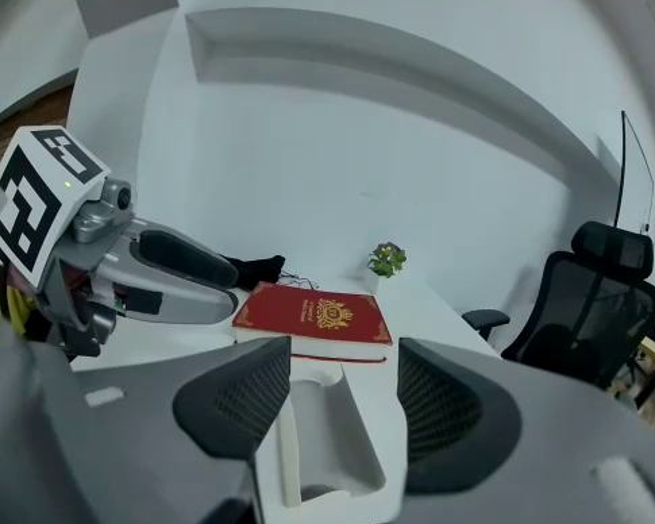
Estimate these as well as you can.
From the camera's viewpoint, the farther of the point at <216, 347> and the point at <170, 124> is the point at <170, 124>.
The range from the camera to the point at <357, 403> is 27 cm.
The direct distance between the point at <458, 193> and the point at <327, 343> works out to 63 cm.
The camera sees the point at <210, 331> at a depth of 35 cm.
Out of the point at <458, 193> and the point at <220, 276>, closest to the camera is the point at <220, 276>.
